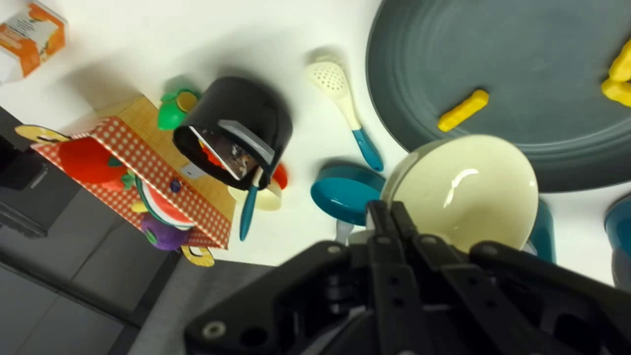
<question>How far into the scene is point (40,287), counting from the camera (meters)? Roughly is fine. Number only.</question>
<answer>2.09</answer>
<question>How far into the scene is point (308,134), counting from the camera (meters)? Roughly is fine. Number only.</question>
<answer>0.44</answer>
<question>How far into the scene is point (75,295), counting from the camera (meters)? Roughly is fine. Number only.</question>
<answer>2.22</answer>
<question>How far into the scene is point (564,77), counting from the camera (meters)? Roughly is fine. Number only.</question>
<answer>0.28</answer>
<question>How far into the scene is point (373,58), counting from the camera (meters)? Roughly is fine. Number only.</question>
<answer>0.30</answer>
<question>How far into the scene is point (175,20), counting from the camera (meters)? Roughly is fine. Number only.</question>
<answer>0.37</answer>
